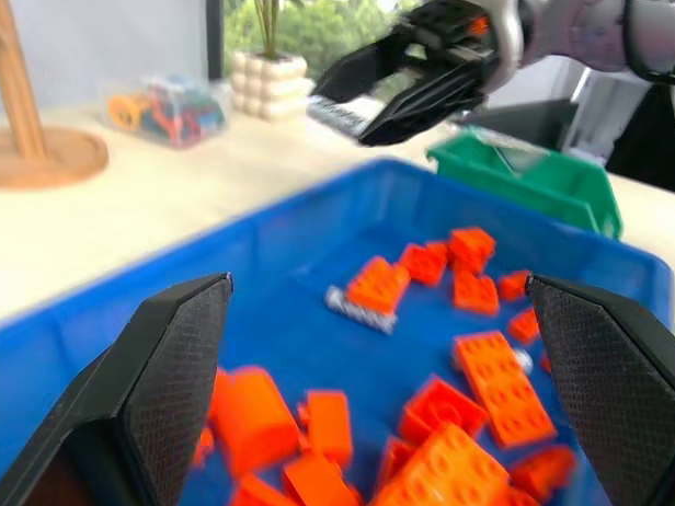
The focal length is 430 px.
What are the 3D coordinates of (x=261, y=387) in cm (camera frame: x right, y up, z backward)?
(-3.5, -6.2, -19.7)

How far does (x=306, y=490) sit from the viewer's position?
0.176 m

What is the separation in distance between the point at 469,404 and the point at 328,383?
76 mm

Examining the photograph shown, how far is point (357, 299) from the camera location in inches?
11.03

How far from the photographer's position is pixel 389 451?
0.188 meters

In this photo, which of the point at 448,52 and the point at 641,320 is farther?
the point at 448,52

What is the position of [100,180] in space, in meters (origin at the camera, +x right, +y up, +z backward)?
(-0.229, 0.070, -0.416)

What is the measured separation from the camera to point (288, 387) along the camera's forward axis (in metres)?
0.234

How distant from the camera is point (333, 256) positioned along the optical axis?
34.3 centimetres

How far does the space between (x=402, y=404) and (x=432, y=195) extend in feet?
0.639

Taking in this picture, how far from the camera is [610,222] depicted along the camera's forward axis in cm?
40.3

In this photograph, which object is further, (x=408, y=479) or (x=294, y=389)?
(x=294, y=389)

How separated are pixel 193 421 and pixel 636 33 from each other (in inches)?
12.63

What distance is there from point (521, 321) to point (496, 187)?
4.66 inches

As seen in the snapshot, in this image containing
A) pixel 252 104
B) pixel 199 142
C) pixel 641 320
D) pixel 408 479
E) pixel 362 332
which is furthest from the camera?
pixel 252 104

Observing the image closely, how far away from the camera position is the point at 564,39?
0.274 meters

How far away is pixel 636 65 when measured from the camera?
271mm

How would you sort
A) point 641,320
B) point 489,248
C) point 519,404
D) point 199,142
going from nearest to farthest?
point 641,320 < point 519,404 < point 489,248 < point 199,142

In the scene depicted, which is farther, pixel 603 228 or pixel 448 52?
pixel 603 228

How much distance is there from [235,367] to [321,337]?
2.21 inches

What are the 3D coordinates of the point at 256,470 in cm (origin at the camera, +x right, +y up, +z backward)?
(-3.6, -9.8, -19.1)

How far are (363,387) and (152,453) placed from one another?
0.618 ft

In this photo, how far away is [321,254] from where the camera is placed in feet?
1.111
